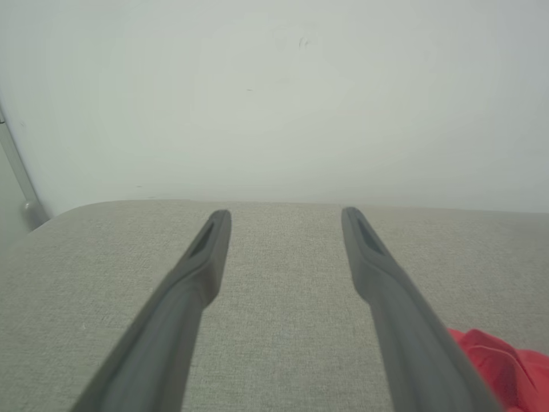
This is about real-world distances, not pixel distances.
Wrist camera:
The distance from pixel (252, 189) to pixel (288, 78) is 10.4 in.
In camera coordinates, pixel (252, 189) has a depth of 27.0 in.
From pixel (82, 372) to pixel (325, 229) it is 11.6 in.
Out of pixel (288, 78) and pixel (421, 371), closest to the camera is pixel (421, 371).
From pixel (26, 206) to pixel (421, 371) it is 37.3 in.
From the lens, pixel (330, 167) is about 25.1 in away.
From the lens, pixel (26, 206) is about 29.1 in away.
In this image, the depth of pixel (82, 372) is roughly 9.0 in.
